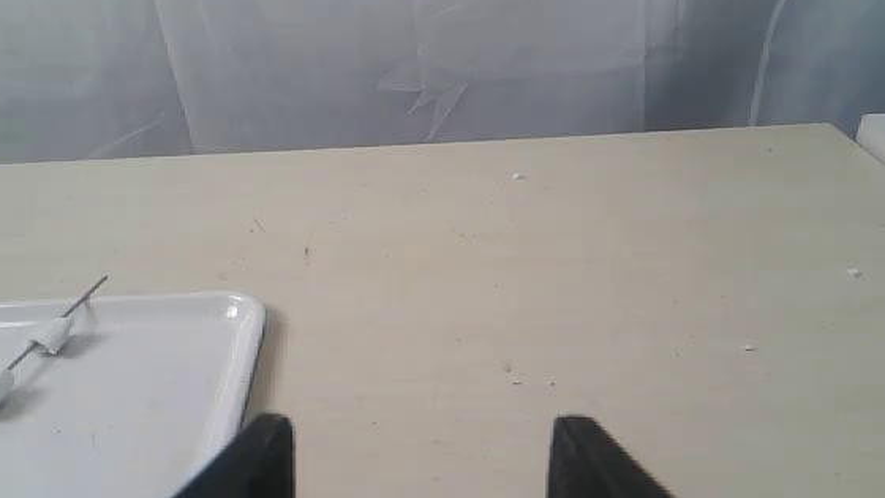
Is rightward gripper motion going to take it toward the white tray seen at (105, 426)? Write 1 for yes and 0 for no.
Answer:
0
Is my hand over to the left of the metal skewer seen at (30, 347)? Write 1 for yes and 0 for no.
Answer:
0
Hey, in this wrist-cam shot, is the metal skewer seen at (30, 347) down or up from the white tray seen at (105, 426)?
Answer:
up
